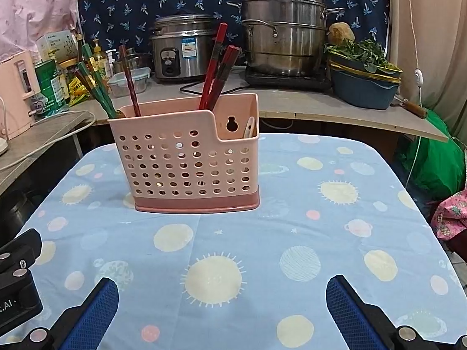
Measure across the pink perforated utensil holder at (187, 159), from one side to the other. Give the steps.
Real span: about 16.1 cm
Edges: (182, 98), (190, 213)
Span in pixels = sqrt((190 - 182)^2 + (213 - 98)^2) = 115 px
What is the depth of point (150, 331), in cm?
22.9
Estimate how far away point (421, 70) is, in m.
0.723
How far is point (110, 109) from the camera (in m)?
0.280
